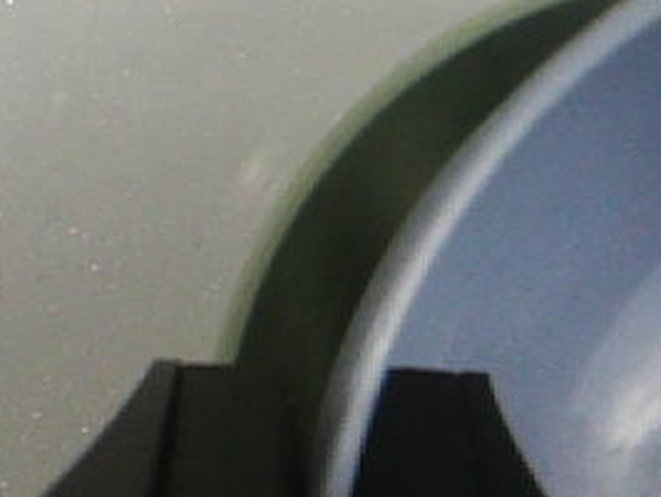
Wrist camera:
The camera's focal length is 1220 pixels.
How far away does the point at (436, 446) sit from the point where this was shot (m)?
0.103
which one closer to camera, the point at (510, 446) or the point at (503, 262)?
point at (510, 446)
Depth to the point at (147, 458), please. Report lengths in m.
0.096
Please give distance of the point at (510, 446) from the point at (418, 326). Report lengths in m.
0.038
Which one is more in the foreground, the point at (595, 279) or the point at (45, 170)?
point at (595, 279)
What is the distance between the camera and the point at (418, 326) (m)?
0.140
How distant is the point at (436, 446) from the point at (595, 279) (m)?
0.061
